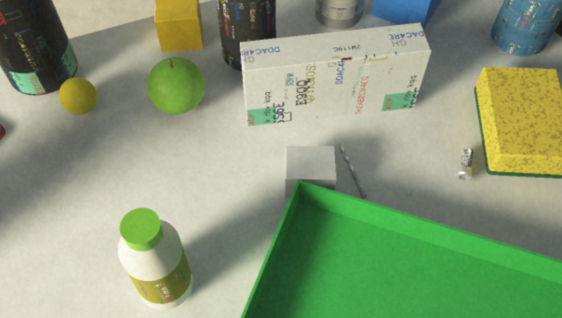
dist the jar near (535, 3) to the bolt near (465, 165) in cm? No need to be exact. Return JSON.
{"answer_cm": 19}
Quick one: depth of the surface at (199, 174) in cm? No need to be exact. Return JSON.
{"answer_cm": 56}
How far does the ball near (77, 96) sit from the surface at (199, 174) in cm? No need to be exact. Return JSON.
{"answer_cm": 15}
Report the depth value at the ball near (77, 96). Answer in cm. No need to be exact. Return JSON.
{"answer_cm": 58}
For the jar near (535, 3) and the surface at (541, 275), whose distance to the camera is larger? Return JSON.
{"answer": "jar near (535, 3)"}
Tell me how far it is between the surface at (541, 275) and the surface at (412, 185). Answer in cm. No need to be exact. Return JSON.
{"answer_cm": 14}
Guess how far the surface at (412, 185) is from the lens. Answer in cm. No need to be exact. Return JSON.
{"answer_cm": 56}
